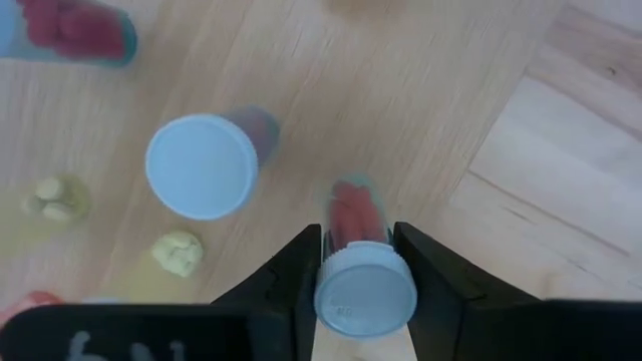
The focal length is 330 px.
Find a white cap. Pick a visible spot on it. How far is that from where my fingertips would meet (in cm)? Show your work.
Where the fingertips would meet: at (355, 238), depth ≈ 10.9 cm
White cap: at (366, 290), depth ≈ 8.2 cm
Ahead = object depth - fingertip depth = 8.2 - 10.9 = -2.7 cm
Right of the fingertips ≈ 0.0 cm
Down from the fingertips ≈ 0.9 cm
Straight-line distance = sqrt(ahead^2 + right^2 + down^2) = sqrt((-2.7)^2 + 0.0^2 + 0.9^2) = 2.8 cm
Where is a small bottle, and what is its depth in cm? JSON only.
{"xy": [54, 30], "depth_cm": 9.2}
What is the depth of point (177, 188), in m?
0.080
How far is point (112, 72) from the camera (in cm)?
13.7
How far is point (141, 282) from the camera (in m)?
0.157
